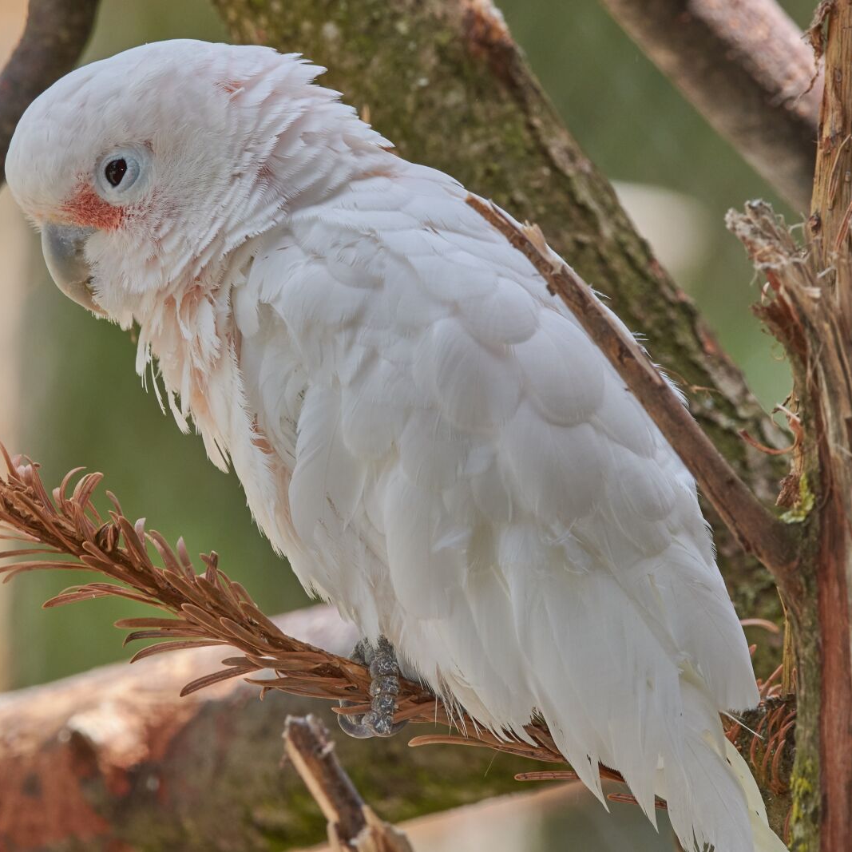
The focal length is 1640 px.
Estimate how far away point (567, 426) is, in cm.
52.0
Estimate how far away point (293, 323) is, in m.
0.547
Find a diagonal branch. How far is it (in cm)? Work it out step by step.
Location: (660, 406)
Edges: (473, 196), (798, 598)
Size in the image = √((798 − 473)² + (598 − 196)²) = 517 px
Real size ≈ 13.3 cm
Depth = focal length × real size ÷ size in the image = 1640 × 13.3 ÷ 517 = 42.2 cm
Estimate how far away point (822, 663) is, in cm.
43.5
